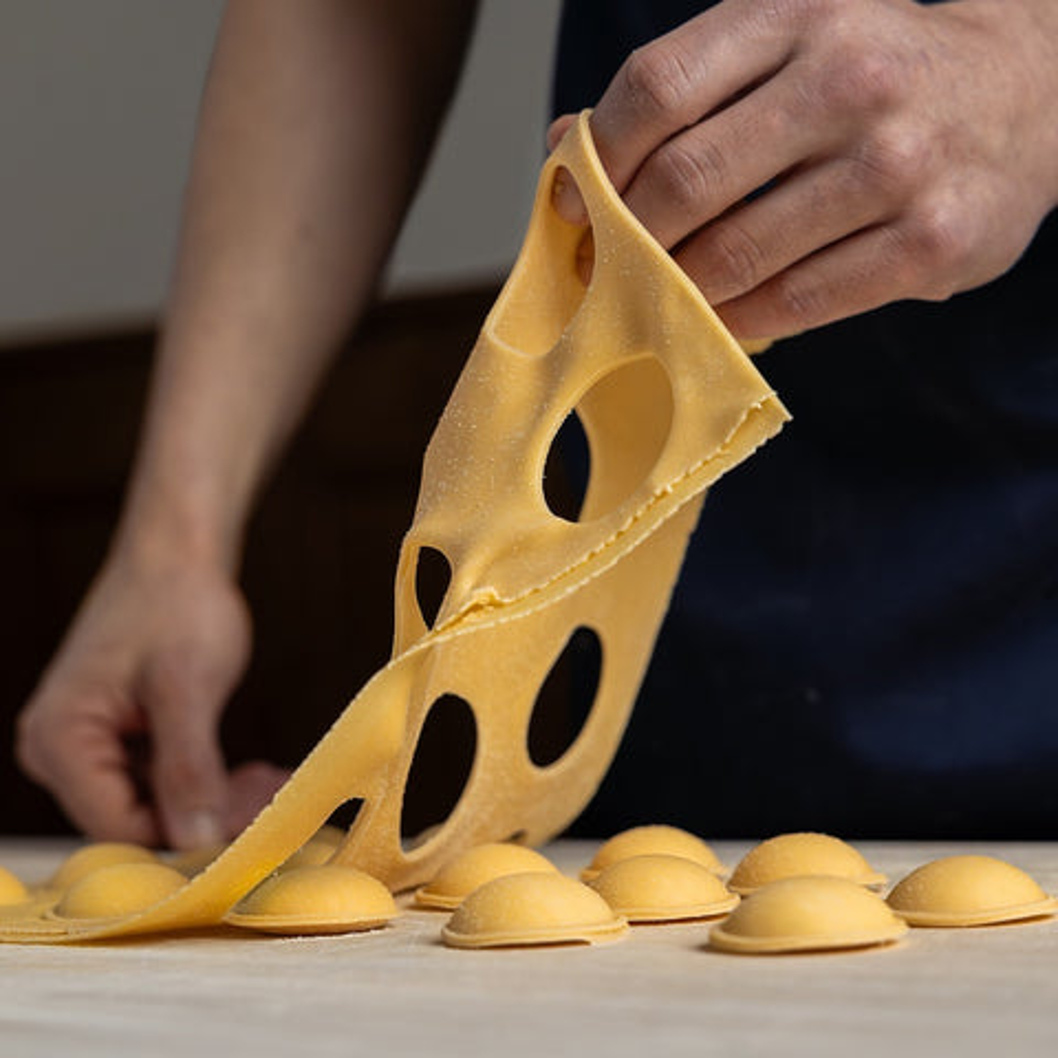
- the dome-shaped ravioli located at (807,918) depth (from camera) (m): 0.69
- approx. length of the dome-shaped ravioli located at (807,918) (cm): 5
